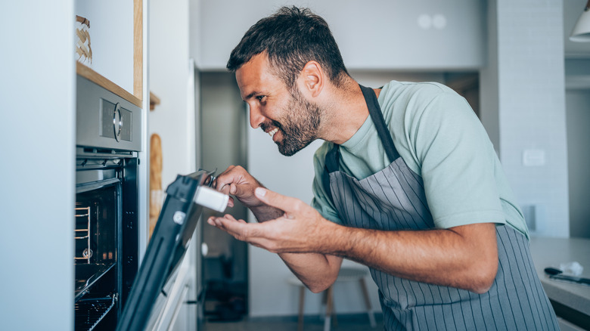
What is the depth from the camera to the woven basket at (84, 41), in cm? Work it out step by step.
Edge pixels: (81, 16), (84, 64)
Real size across the line of sight ≈ 10.7 cm
Size in pixels = √((84 − 81)² + (64 − 16)²) = 48 px
Focal length ≈ 410 px
Depth = focal length × real size ÷ size in pixels = 410 × 10.7 ÷ 48 = 91.4 cm
